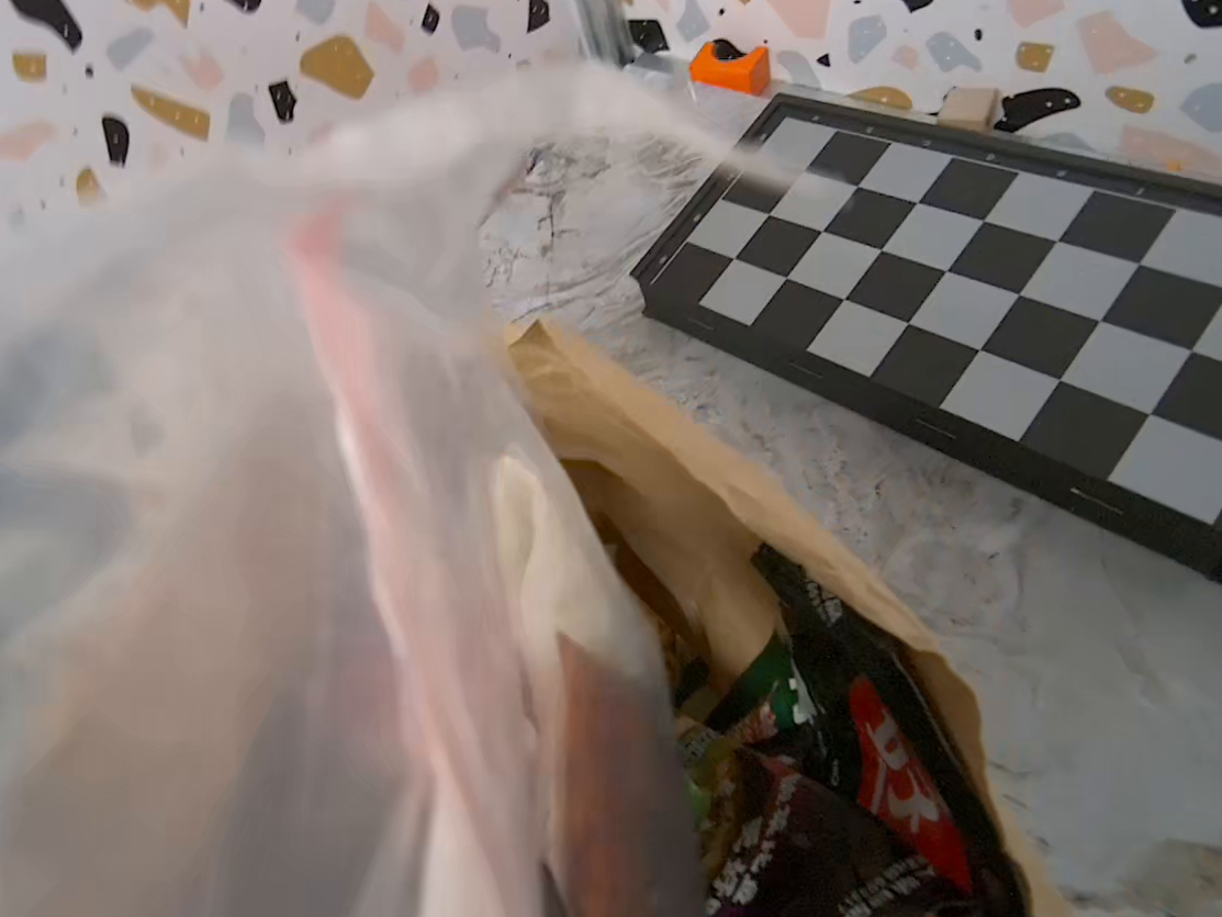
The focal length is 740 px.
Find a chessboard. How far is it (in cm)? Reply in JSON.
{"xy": [1121, 332], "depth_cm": 37.8}
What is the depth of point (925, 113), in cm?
56.0
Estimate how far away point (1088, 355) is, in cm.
37.8
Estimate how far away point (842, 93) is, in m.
0.598
